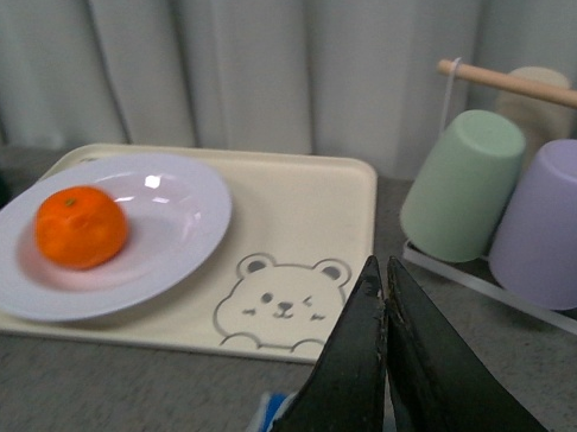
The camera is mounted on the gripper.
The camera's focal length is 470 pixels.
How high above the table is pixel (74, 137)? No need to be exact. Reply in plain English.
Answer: Its height is 0.02 m.
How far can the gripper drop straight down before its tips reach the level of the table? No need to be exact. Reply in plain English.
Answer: The drop is 0.25 m.
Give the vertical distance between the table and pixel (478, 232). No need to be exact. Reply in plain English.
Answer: It's 0.09 m up.
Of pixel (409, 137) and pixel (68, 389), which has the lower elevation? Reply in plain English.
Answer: Pixel (68, 389) is lower.
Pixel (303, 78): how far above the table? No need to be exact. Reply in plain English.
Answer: Its height is 0.12 m.
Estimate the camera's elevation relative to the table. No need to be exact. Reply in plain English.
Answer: It's 0.32 m up.
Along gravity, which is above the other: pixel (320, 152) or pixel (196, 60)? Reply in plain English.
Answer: Pixel (196, 60) is higher.
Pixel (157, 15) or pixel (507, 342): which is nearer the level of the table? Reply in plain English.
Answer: It's pixel (507, 342).
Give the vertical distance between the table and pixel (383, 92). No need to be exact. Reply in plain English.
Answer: Its height is 0.11 m.
